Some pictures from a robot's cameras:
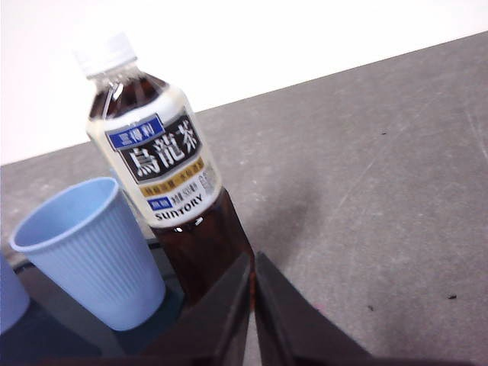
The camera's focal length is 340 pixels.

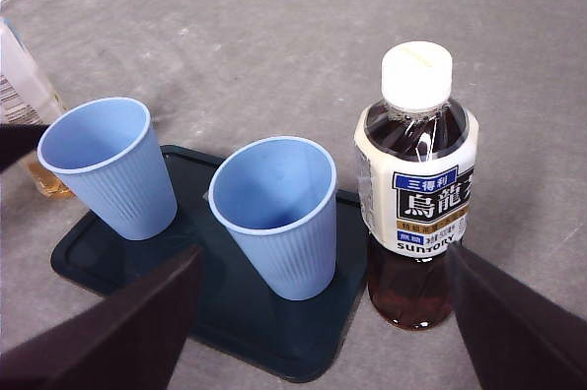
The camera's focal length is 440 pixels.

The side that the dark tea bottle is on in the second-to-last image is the left.
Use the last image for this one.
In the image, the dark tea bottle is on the right.
